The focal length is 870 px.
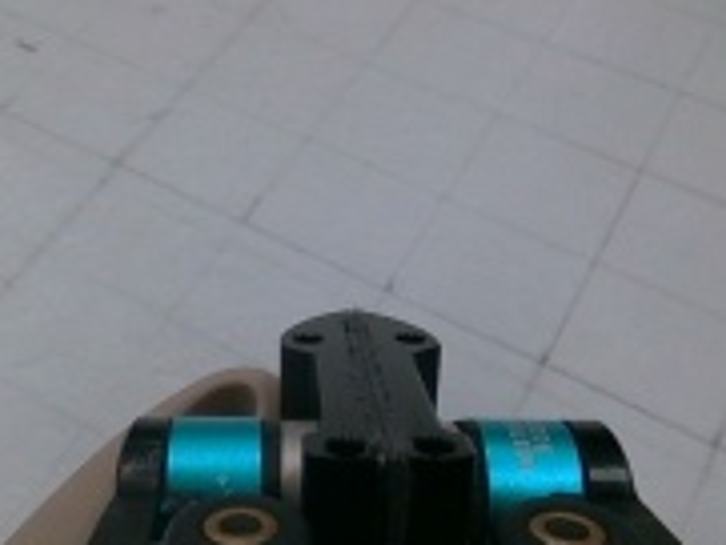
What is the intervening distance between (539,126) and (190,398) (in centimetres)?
7.6

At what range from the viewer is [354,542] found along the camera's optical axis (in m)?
0.073

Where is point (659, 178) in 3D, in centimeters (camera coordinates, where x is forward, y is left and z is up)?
(14.3, -4.6, 1.4)

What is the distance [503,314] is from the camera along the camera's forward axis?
0.415ft

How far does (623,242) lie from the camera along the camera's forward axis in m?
0.135

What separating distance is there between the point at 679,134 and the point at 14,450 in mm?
114

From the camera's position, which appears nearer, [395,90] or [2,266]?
[2,266]

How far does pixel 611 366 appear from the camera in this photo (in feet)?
0.402

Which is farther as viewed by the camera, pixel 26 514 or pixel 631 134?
pixel 631 134

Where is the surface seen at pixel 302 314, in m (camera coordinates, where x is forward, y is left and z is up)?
(0.124, 0.009, -0.006)

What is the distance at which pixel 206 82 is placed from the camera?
15.0cm

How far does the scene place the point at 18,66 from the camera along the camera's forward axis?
0.488ft

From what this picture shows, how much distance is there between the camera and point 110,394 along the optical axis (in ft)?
0.374

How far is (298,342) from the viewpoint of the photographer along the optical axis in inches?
3.64

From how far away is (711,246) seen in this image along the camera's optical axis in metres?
0.136

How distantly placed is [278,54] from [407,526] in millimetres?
103

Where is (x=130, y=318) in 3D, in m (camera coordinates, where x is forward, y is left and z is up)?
(0.121, 0.033, -0.007)

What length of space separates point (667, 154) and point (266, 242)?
66 mm

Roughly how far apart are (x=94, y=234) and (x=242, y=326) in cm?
2.8

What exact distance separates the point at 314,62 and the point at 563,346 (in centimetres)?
6.6

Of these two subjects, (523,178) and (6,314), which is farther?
(523,178)

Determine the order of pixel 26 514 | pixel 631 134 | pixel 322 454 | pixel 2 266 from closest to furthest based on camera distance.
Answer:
pixel 322 454 < pixel 26 514 < pixel 2 266 < pixel 631 134

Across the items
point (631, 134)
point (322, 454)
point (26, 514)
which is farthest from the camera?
point (631, 134)
